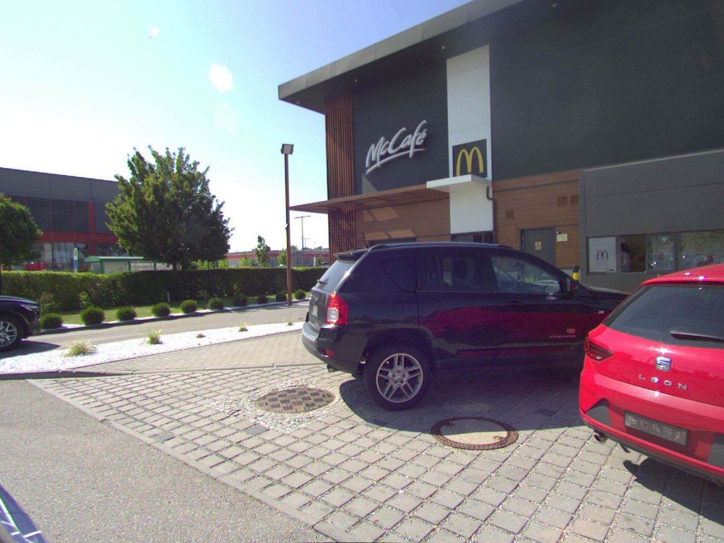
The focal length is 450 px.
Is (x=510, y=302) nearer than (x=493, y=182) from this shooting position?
Yes

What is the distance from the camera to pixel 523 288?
541 centimetres

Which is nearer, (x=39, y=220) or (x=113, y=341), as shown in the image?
(x=113, y=341)

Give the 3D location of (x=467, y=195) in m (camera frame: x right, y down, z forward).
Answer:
(3.78, -2.65, 16.24)

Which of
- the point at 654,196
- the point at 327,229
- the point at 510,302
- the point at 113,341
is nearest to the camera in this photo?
the point at 510,302

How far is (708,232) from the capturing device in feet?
39.7

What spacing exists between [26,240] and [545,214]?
4219 centimetres

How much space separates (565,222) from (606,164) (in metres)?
1.97

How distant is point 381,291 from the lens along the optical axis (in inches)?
175

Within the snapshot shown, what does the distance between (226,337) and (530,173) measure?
1097 centimetres

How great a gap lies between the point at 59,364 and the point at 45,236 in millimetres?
50521

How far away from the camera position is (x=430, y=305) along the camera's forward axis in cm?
439

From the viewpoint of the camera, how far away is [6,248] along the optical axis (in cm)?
3910

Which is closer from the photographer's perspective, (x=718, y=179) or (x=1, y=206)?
(x=718, y=179)

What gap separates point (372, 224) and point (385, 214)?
0.75 meters

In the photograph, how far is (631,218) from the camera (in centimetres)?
1206

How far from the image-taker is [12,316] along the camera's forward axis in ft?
29.9

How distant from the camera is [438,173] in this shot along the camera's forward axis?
16864mm

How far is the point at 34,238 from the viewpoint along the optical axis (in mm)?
38785

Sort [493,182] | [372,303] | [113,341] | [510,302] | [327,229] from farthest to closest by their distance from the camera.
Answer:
[327,229], [493,182], [113,341], [510,302], [372,303]

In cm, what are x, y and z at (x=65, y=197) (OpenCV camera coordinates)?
(-3256, -788, 4894)

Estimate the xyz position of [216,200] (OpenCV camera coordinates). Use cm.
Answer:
(-653, -308, 2010)

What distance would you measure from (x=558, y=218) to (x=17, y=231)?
4284 centimetres
